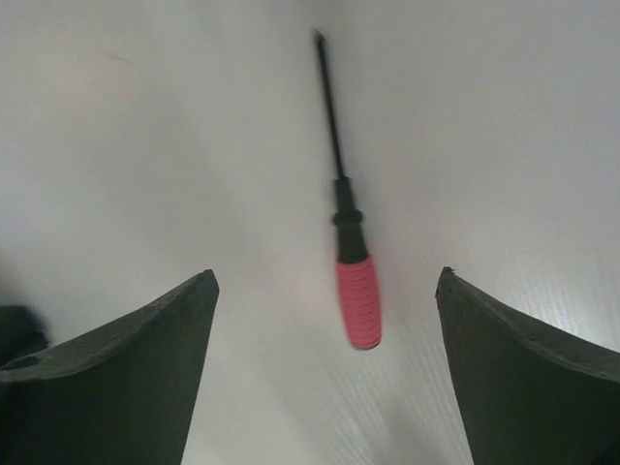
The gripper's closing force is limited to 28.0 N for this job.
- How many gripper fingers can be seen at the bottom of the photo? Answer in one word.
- Two
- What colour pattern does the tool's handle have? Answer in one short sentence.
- The handle is two-toned, with a black part near the shaft and a red part at the end.
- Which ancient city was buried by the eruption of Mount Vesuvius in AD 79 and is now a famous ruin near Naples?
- Pompeii
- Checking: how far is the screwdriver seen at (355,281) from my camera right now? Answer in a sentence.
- The picture puts the screwdriver seen at (355,281) at a depth of 21.4 cm.
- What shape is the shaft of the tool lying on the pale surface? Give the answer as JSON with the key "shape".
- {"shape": "long, thin and straight"}
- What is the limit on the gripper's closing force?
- 28.0 N
